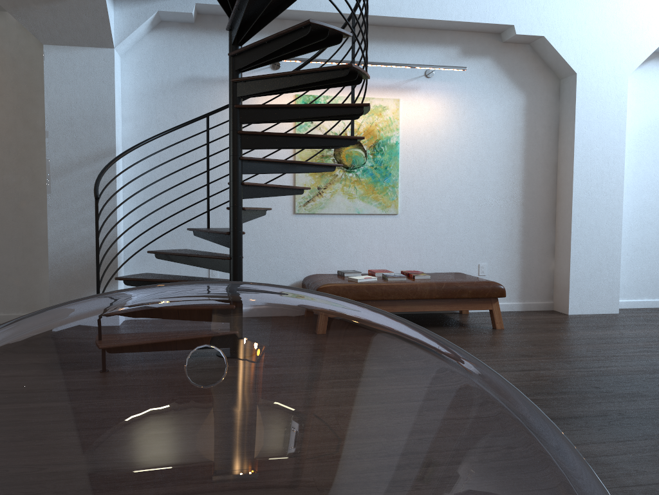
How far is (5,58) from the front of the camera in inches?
208

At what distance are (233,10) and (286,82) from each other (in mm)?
576

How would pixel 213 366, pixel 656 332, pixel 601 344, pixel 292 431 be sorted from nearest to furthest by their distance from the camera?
1. pixel 292 431
2. pixel 213 366
3. pixel 601 344
4. pixel 656 332

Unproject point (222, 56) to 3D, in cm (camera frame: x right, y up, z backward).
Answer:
(-105, 188, -562)

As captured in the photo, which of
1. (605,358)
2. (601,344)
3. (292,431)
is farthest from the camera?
(601,344)

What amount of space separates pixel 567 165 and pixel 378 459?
624 centimetres

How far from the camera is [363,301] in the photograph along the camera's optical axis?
5.14 m

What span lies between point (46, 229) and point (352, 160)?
10.1ft

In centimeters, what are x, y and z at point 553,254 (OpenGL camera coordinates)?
(250, -8, -637)

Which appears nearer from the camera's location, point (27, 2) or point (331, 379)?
point (331, 379)

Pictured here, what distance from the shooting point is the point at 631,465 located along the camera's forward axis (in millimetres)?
2476

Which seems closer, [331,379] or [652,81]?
[331,379]

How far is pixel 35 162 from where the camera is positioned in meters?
5.39

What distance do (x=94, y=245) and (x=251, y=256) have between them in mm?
1478

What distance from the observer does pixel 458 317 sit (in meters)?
5.92

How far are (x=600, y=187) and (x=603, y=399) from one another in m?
3.39

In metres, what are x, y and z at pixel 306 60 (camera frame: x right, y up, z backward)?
(-0.22, 1.80, -5.49)

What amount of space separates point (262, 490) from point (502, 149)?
6.12 meters

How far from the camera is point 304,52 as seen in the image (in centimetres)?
387

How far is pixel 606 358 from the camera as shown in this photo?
4303 mm

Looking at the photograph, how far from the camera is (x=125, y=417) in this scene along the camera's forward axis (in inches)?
20.0

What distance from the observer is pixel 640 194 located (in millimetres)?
6512
